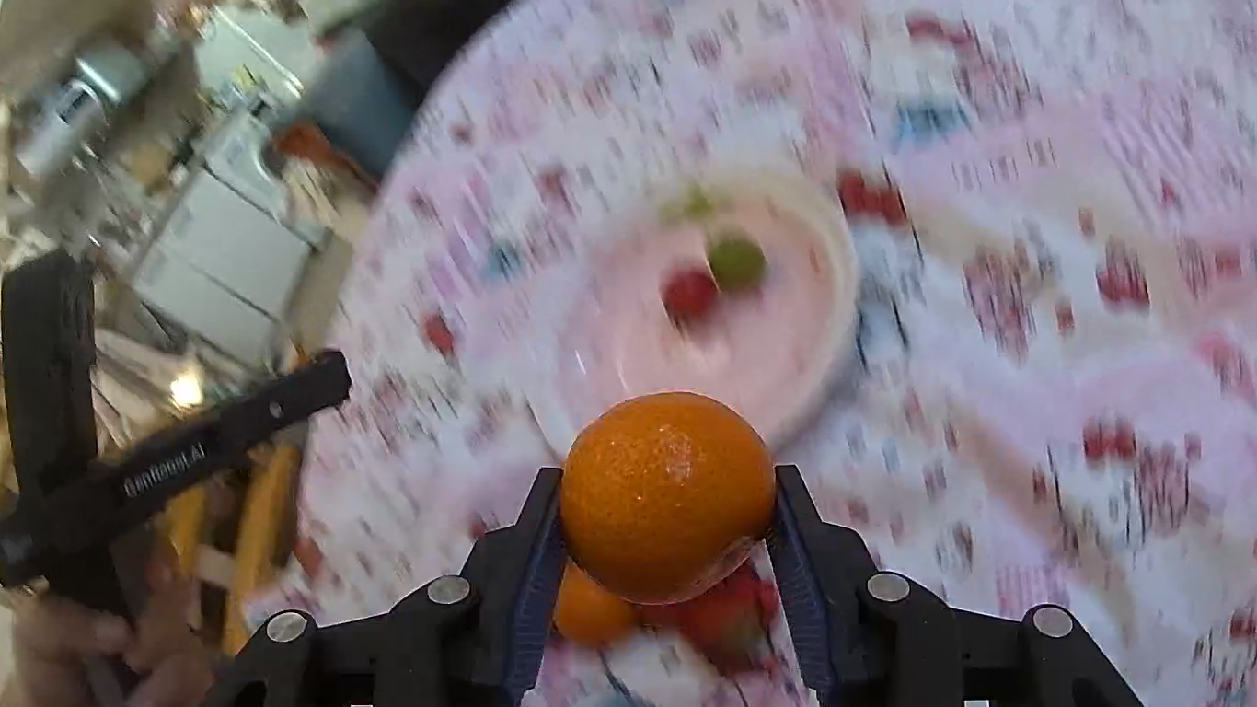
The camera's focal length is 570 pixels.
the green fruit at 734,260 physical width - 0.030 m
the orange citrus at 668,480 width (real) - 0.042 m
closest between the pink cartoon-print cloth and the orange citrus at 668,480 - the orange citrus
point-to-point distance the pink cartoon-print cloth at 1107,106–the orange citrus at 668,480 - 0.305 m
